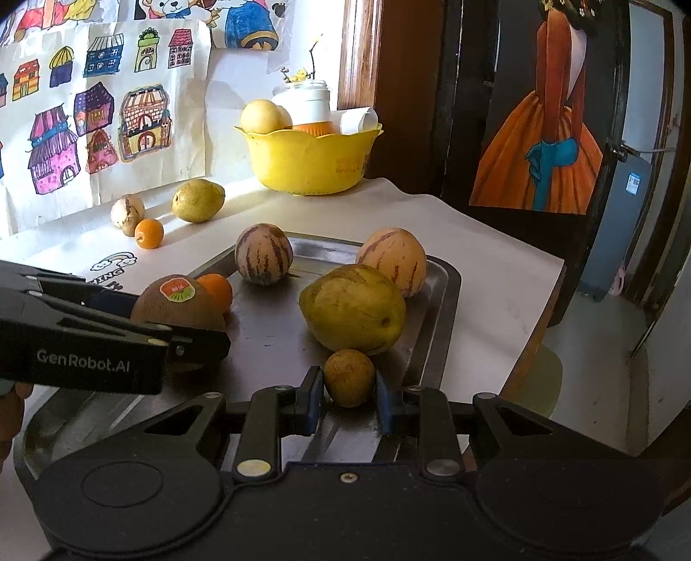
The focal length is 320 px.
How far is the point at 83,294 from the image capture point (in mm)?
142

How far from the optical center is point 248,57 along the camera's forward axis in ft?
1.281

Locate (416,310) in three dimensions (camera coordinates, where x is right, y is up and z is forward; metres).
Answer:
(0.048, -0.009, 0.224)

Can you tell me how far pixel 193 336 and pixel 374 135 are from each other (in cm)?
35.9

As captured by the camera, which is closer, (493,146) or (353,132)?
(353,132)

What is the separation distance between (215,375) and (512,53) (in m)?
0.846

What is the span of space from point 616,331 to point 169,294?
1858 mm

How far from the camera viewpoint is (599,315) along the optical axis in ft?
4.397

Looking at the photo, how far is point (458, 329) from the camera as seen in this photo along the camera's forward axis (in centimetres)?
22.1

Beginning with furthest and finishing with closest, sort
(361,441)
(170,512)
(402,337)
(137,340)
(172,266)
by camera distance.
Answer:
(172,266)
(402,337)
(361,441)
(137,340)
(170,512)

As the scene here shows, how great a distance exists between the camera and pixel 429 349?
17.4 cm

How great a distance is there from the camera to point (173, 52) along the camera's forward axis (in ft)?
0.979

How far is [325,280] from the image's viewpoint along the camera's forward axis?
17.2cm

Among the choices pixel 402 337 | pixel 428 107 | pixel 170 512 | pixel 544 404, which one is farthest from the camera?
pixel 428 107

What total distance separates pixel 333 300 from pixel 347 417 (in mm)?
59

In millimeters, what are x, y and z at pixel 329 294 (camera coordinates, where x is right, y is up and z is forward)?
(-10, 2, 166)

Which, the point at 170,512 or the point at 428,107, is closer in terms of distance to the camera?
the point at 170,512

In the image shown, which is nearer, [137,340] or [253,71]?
[137,340]

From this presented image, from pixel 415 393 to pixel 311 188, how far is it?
366 mm

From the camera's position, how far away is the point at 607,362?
1.073 meters

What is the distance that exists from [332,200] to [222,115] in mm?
231

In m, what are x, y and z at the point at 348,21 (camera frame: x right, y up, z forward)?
(0.000, 0.462, 0.392)

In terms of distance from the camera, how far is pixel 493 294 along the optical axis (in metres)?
0.267
